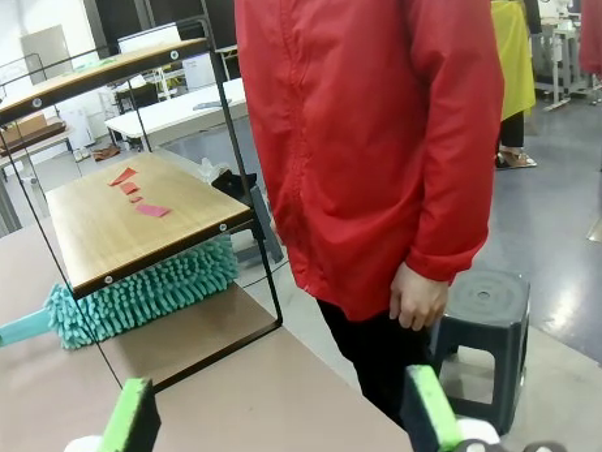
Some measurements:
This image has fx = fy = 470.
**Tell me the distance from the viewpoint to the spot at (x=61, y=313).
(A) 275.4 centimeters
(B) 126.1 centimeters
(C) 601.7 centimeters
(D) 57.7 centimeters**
D

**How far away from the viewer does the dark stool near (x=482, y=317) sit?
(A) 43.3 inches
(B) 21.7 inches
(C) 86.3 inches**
A

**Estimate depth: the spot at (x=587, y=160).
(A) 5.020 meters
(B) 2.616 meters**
B

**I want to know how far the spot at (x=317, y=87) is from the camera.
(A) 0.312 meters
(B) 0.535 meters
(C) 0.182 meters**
B

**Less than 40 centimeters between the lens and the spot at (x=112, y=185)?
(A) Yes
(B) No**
B

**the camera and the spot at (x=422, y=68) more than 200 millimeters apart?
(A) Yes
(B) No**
A

